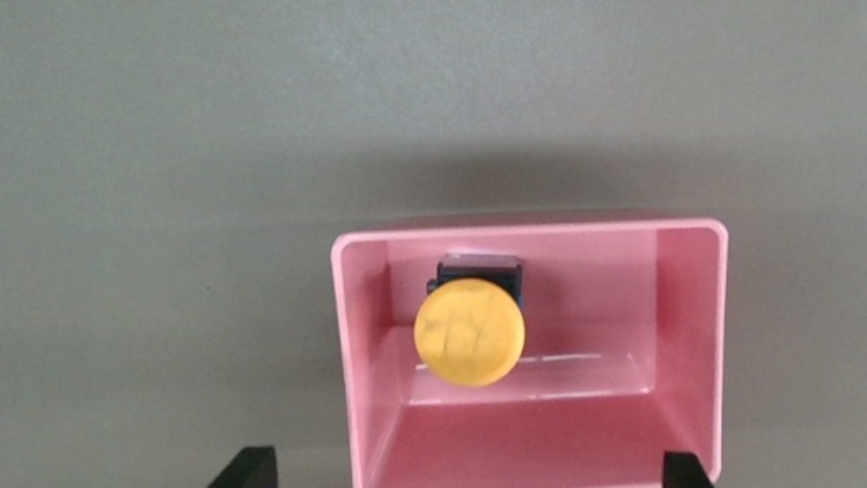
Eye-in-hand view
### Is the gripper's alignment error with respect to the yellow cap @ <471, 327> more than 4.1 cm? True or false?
False

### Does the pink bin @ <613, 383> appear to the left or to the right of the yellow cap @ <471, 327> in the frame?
right

